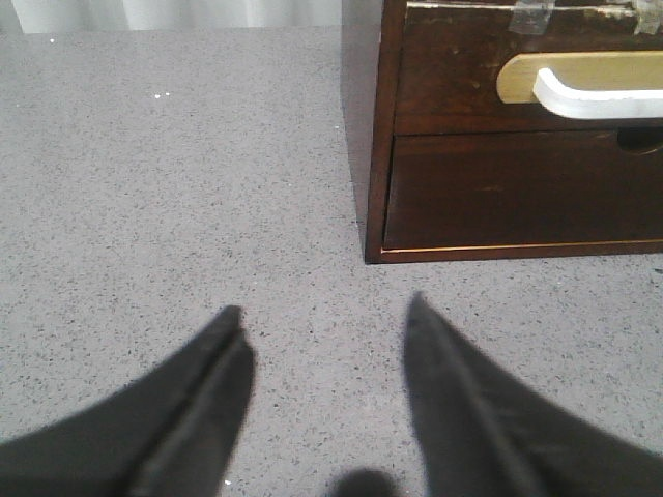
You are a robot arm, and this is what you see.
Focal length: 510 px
**Question:** Tell me how far into the scene the spot at (489, 408) sits, measured from the camera.
a) 5.4 inches b) 3.2 inches
**Answer:** b) 3.2 inches

**Question:** For this image, determine the depth of the drawer at (518, 72).
a) 21.7 inches b) 11.0 inches
**Answer:** b) 11.0 inches

**Question:** Need depth of the spot at (565, 479) from the camera.
a) 1.5 inches b) 2.5 inches
**Answer:** b) 2.5 inches

**Question:** From where this photo was taken, how far away is the spot at (601, 101)?
a) 5.2 inches b) 10.2 inches
**Answer:** b) 10.2 inches

**Question:** What's the camera's distance to the spot at (450, 468)?
a) 5.8 inches b) 3.7 inches c) 2.4 inches
**Answer:** b) 3.7 inches

**Question:** Which of the spot at (47, 95) and the spot at (362, 317) is at the greater distance from the camera?
a) the spot at (47, 95) b) the spot at (362, 317)
**Answer:** a) the spot at (47, 95)

**Question:** How far away does the spot at (173, 371) sit from the point where this was shot?
a) 3.5 inches b) 7.6 inches c) 16.7 inches d) 36.7 inches
**Answer:** a) 3.5 inches

